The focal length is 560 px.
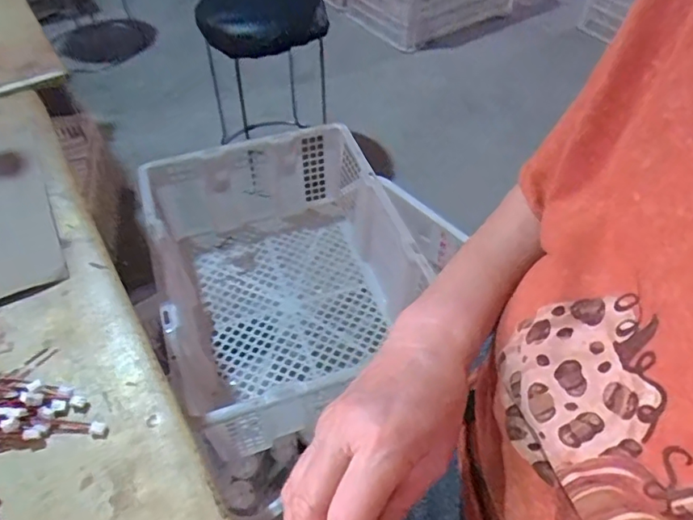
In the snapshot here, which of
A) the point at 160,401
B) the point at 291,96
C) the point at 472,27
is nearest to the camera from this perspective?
the point at 160,401

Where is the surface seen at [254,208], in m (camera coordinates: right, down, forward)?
(-0.165, -0.091, 0.989)

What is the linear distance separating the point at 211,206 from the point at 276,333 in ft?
0.856

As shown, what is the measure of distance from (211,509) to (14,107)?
497mm

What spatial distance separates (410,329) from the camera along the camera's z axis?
33.0 centimetres

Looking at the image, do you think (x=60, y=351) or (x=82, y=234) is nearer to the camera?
(x=60, y=351)

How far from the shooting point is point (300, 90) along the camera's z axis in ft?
5.673

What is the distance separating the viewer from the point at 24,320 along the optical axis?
38.3 cm

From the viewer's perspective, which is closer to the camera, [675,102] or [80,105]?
[675,102]

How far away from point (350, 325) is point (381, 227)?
0.160 metres

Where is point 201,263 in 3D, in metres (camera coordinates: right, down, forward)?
(-0.250, 0.006, 0.957)

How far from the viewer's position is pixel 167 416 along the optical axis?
337 mm

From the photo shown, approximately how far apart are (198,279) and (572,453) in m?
0.755

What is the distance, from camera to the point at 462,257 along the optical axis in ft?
1.301

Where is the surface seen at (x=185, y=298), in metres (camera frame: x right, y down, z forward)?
(-0.265, 0.063, 0.912)

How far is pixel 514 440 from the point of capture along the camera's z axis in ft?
1.017

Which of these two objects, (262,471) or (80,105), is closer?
(262,471)

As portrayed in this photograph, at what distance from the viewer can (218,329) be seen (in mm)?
866

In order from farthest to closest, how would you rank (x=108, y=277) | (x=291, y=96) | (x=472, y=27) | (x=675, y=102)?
(x=472, y=27) → (x=291, y=96) → (x=108, y=277) → (x=675, y=102)

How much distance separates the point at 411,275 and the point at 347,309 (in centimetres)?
14.8

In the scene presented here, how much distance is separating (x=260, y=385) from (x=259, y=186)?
355 millimetres

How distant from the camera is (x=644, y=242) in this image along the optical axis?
0.823ft

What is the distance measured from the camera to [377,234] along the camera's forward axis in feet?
2.864
